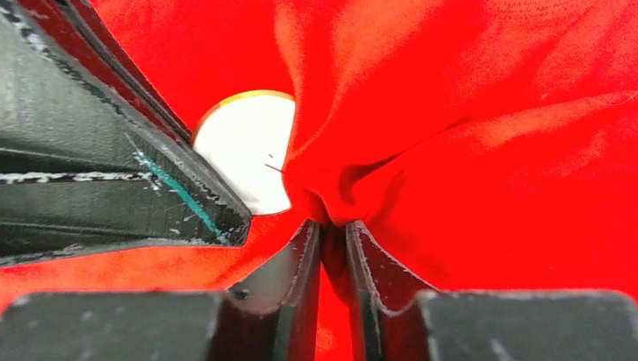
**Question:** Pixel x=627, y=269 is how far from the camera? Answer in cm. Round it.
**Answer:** 14

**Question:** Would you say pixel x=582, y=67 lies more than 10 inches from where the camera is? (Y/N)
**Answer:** N

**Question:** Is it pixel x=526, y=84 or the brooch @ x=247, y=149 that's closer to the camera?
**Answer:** brooch @ x=247, y=149

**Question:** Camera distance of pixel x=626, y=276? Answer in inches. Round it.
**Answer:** 5

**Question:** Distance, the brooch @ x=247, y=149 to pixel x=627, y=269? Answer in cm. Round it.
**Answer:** 14

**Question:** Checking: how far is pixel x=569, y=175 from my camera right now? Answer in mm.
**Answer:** 137

